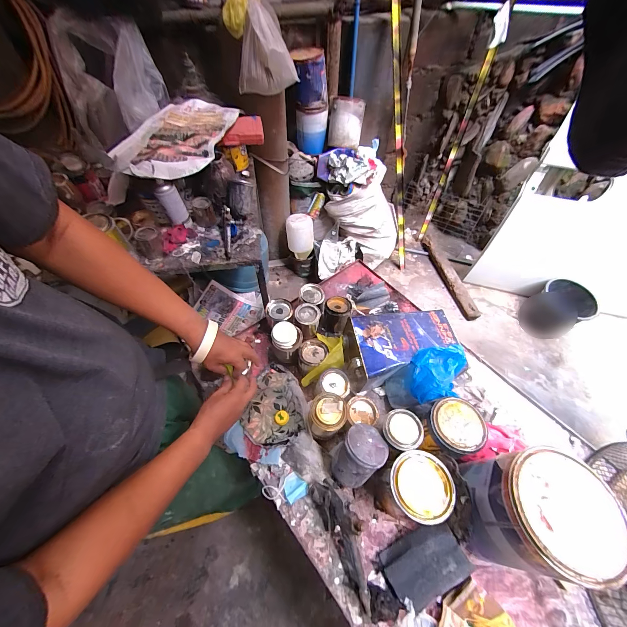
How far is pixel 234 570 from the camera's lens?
101.5 cm

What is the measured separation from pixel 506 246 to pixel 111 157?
1949 mm

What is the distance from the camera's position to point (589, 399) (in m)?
1.512

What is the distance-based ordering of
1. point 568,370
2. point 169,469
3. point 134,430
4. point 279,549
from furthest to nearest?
point 568,370 > point 279,549 > point 169,469 > point 134,430

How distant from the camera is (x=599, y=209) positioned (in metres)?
1.364

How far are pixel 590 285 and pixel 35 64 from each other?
286.5cm

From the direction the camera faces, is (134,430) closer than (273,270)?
Yes

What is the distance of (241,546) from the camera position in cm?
105.0

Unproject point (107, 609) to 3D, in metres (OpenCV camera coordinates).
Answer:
(-0.711, 1.022, 0.959)

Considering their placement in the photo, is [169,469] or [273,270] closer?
[169,469]

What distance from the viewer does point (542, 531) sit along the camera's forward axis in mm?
375

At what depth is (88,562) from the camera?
0.982ft

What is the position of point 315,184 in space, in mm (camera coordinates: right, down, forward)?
(13, -709, 1534)

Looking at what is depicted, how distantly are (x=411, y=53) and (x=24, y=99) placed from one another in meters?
1.733

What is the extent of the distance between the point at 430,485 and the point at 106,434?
489mm

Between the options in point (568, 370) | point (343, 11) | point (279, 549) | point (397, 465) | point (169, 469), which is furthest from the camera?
point (568, 370)

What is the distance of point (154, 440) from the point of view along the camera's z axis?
0.456 meters

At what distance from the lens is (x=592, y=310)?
153.8cm

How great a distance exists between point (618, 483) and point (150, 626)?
1.428 metres

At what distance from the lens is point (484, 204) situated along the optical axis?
193.0 cm

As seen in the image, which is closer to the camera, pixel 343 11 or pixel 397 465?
pixel 397 465

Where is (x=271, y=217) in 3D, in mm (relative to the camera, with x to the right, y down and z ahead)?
(-235, -543, 1567)

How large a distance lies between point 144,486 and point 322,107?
5.441 ft
